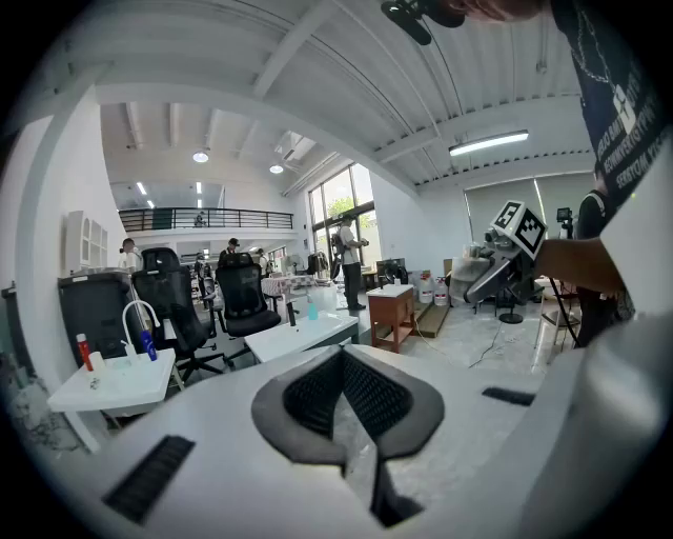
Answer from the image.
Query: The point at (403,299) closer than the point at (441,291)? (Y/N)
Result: Y
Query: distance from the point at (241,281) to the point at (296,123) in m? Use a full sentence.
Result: Between the point at (241,281) and the point at (296,123), the distance is 1.81 metres.
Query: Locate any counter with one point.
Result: (300,336)
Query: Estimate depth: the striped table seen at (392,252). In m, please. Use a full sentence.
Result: There isn't a striped table in this view.
